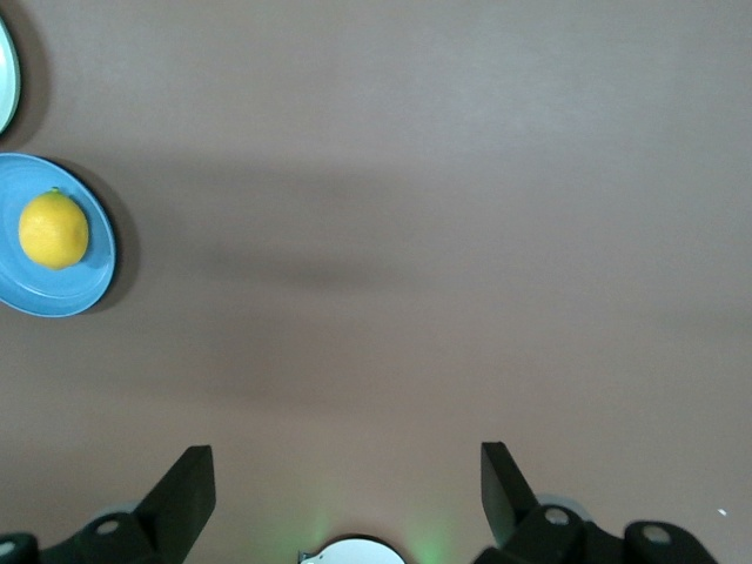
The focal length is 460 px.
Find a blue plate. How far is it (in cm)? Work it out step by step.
Pixel: (32, 288)
Opposite edges: (57, 166), (57, 316)
Size in the image = 316 - 166 = 150 px
Actual size: about 18.8 cm
Distance = focal length * actual size / size in the image = 460 * 18.8 / 150 = 57.7 cm
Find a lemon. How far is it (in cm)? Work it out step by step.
Pixel: (53, 226)
Opposite edges: (36, 198), (70, 265)
Size in the image = sqrt((70 - 36)^2 + (265 - 198)^2) = 75 px
Actual size: about 7.9 cm
Distance = focal length * actual size / size in the image = 460 * 7.9 / 75 = 48.5 cm
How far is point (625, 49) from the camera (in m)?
0.442
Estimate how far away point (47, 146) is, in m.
0.520
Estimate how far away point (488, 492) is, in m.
0.140
